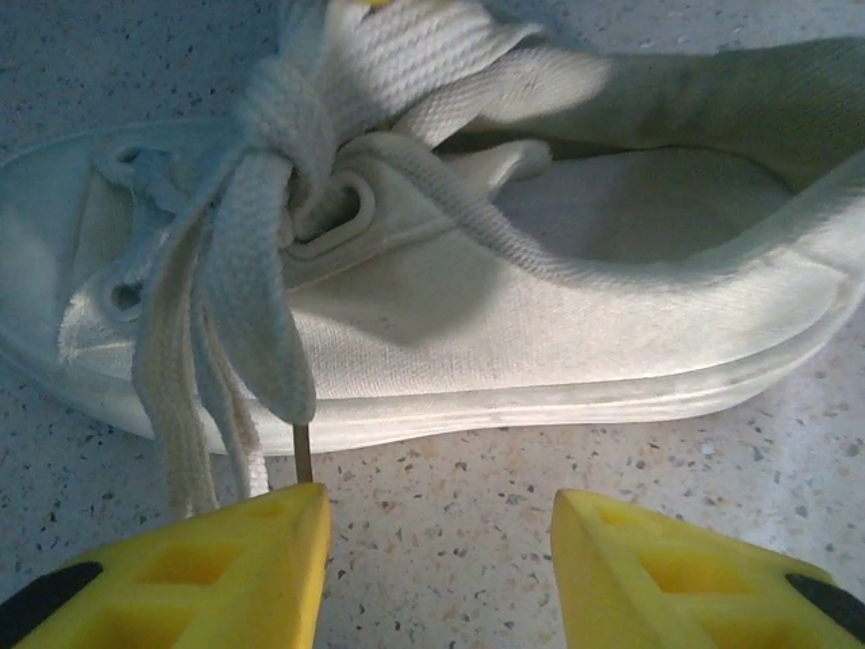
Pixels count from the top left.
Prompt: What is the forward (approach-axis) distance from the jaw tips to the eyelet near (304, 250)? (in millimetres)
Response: 29 millimetres.

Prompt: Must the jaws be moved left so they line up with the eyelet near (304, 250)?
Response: Yep.

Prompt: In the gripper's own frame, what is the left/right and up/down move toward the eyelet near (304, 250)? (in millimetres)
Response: Left by 26 millimetres, then up by 39 millimetres.

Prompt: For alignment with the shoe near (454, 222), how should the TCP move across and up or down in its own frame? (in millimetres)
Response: Right by 2 millimetres, then up by 48 millimetres.

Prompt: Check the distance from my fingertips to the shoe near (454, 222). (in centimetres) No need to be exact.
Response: 5 centimetres.

